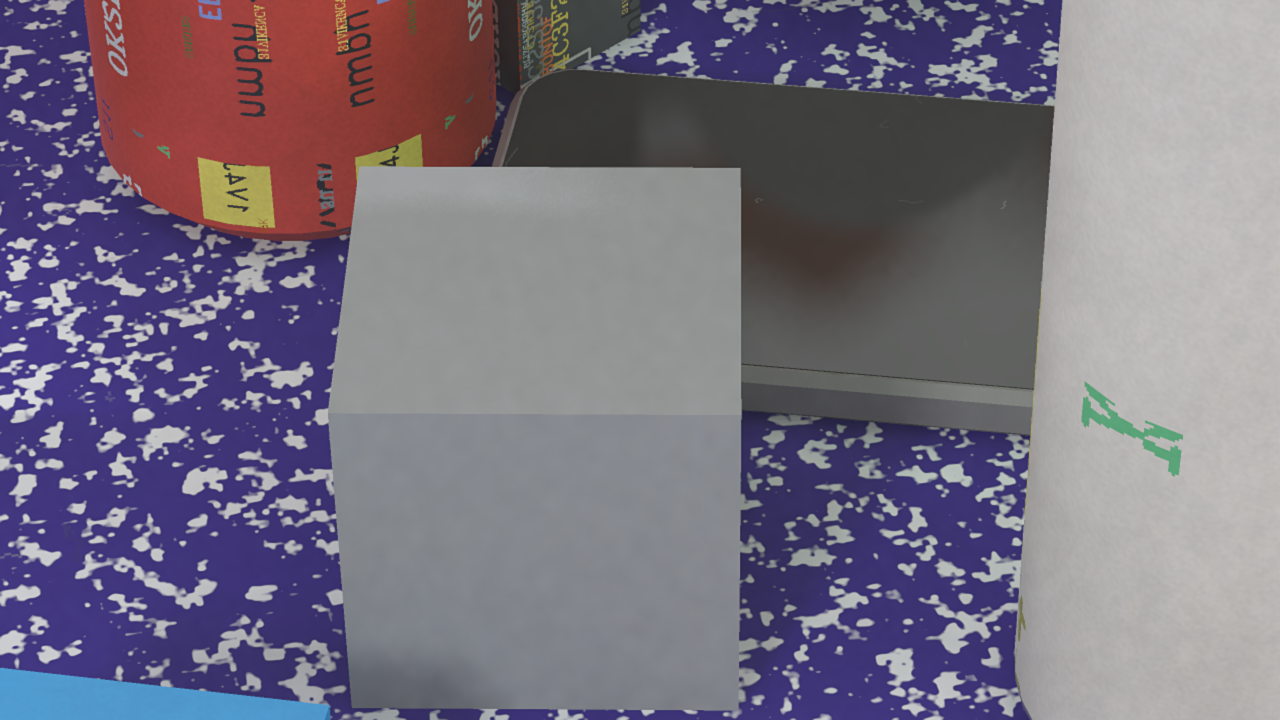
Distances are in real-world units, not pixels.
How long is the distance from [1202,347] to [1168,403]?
0.010m

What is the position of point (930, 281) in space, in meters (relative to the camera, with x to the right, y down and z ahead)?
(0.042, -0.011, 0.545)

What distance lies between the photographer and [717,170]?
49.6cm

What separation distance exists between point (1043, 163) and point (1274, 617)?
13.7 centimetres

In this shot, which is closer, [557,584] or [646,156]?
[557,584]

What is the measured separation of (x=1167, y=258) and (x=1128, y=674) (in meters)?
0.064

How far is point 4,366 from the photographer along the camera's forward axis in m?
0.546

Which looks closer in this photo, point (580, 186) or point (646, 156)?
point (580, 186)

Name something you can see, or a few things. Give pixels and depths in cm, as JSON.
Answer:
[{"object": "cube", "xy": [540, 438], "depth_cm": 46.1}]

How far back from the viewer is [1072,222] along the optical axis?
43.0 cm

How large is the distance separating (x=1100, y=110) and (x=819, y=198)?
0.147 metres

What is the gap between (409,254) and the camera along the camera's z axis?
0.483 metres

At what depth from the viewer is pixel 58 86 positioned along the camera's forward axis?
0.599 m

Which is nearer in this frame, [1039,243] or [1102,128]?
[1102,128]

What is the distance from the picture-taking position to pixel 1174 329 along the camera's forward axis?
1.388ft

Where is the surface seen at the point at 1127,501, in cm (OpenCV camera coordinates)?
(5.7, 1.7, 44.2)

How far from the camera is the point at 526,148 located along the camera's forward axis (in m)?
0.571

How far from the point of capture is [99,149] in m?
0.586
